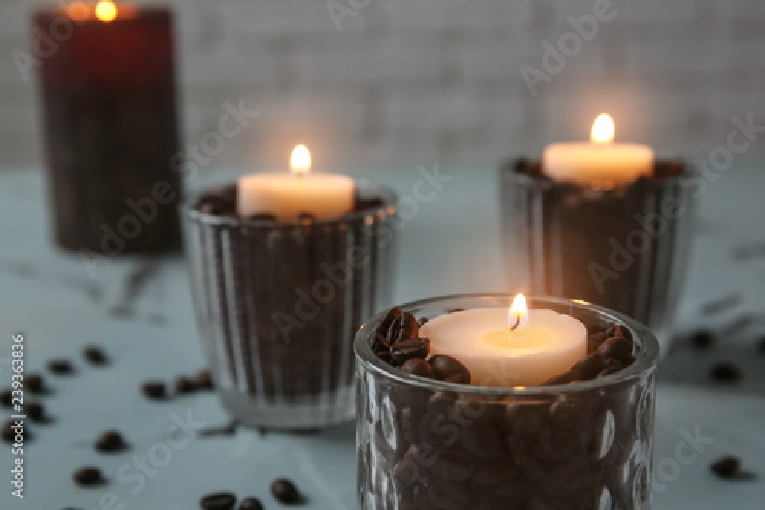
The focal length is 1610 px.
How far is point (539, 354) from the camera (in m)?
0.376
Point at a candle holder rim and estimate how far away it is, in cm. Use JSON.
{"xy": [531, 391], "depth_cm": 36.0}
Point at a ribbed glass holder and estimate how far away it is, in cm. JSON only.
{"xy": [289, 307], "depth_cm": 48.0}
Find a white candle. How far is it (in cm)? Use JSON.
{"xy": [508, 345], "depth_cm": 38.6}
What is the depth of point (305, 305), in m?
0.481
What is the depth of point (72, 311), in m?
0.594
